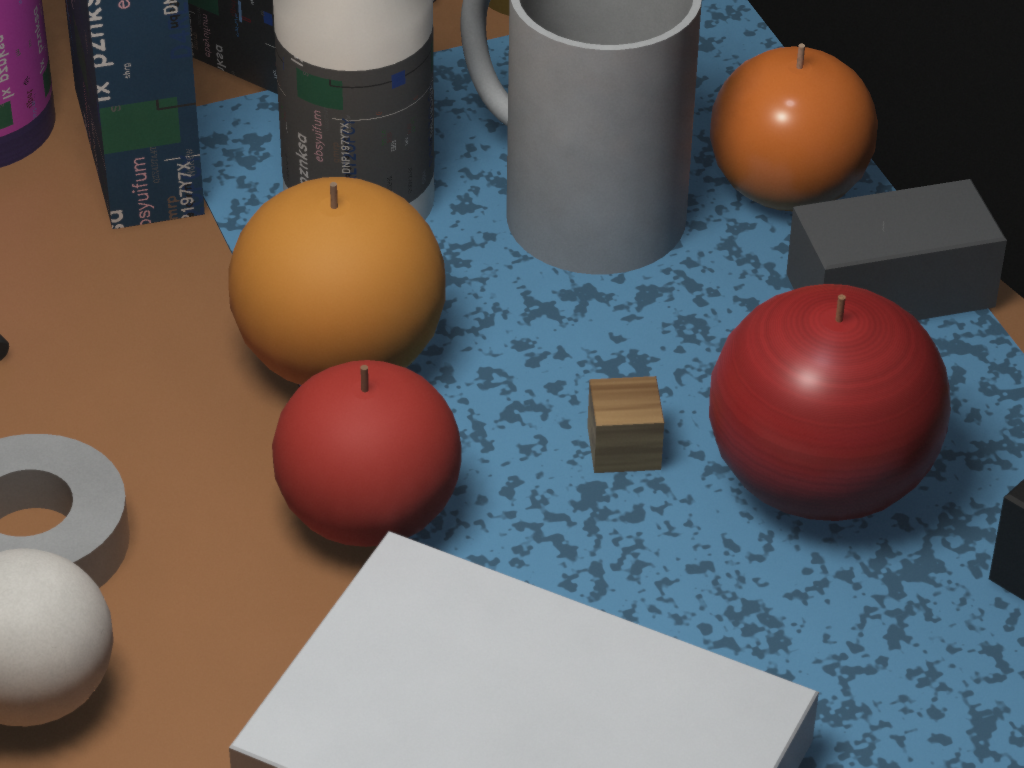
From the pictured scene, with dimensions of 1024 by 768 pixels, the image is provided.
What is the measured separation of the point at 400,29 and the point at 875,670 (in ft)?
0.952

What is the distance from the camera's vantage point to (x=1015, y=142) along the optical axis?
1612mm

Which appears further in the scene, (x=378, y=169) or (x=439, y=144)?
(x=439, y=144)

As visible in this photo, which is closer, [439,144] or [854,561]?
[854,561]

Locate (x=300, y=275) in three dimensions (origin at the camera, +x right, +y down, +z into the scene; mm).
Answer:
(-73, -38, 994)

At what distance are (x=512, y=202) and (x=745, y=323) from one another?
5.97 inches

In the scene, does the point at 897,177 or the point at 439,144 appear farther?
the point at 897,177

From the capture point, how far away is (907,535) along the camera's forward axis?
99.3 centimetres

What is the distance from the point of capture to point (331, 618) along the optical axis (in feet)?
3.041

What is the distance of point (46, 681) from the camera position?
0.894 meters

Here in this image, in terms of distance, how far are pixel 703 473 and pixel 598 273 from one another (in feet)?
0.369

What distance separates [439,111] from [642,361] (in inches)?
6.60

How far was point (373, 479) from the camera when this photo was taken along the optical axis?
0.947 metres

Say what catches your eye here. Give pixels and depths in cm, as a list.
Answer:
- block (903, 247): 105.2 cm

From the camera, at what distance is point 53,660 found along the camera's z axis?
2.930 feet

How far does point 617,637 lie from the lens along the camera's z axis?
3.026ft

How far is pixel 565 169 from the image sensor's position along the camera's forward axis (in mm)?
1060

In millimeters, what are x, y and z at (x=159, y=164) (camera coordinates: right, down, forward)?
(-134, -84, 1093)
